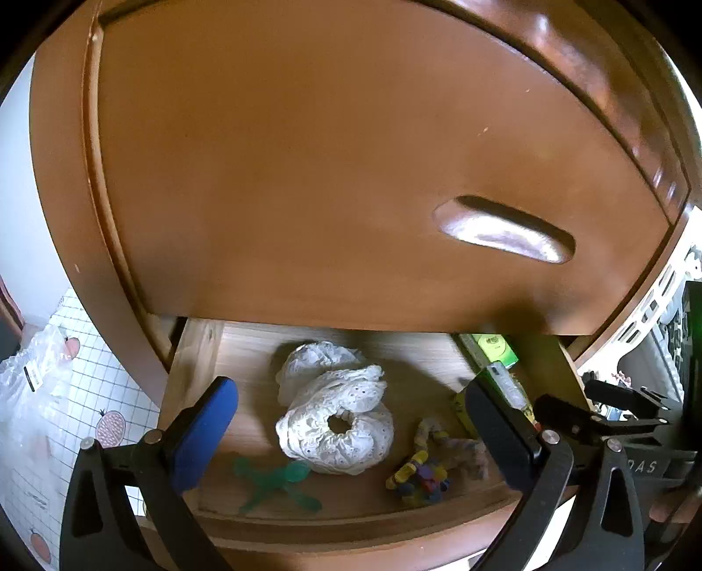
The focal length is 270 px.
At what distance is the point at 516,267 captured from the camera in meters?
0.12

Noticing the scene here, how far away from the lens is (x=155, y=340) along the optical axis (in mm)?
130

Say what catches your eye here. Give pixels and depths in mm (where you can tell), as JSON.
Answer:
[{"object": "white gridded floor mat", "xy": [86, 384]}, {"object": "white lace cloth", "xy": [338, 422]}, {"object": "open wooden drawer", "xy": [193, 365], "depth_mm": 154}, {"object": "multicolour bead toy", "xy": [419, 475], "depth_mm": 147}, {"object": "green plastic toy", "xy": [272, 481], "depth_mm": 151}, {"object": "recessed handle", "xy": [505, 231], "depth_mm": 103}]

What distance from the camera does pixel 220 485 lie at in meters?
0.14

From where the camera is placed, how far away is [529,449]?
5.7 cm

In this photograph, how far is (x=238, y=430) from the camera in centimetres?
17.4

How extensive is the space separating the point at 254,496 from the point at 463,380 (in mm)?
218

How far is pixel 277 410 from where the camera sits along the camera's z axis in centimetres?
19.2

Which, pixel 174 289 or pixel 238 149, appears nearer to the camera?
pixel 238 149

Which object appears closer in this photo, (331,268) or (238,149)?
(238,149)

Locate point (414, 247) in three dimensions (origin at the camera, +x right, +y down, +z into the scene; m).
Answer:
(0.027, -0.022, 0.106)

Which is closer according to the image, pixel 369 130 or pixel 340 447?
pixel 369 130

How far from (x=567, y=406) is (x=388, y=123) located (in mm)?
172

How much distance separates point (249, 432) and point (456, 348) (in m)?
0.22

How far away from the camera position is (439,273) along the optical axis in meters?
0.12

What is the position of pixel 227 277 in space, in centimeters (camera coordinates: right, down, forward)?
(-5.2, -1.1, 10.8)

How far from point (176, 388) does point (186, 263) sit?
7.9 centimetres

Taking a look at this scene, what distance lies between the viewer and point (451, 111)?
66mm
